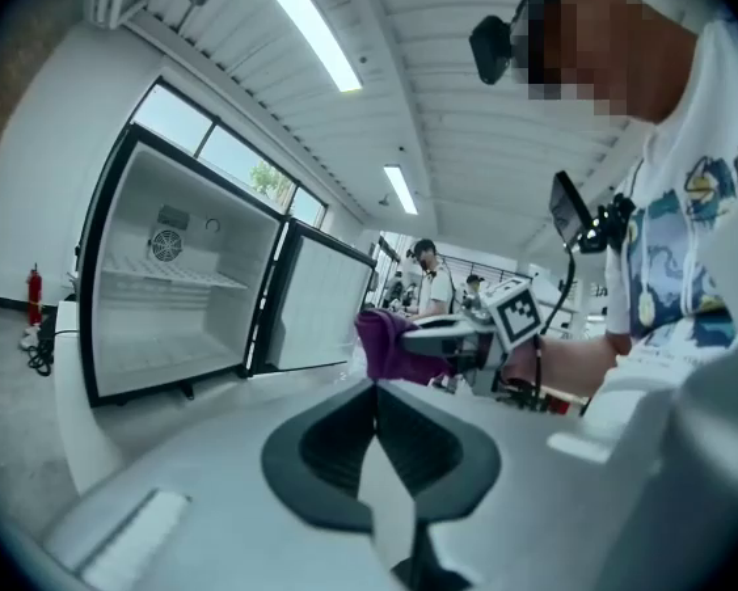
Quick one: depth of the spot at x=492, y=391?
about 24.3cm

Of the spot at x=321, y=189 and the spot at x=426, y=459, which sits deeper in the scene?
the spot at x=321, y=189

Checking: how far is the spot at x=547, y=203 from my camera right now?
about 185.1cm

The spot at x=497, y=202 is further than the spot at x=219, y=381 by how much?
about 192.3cm

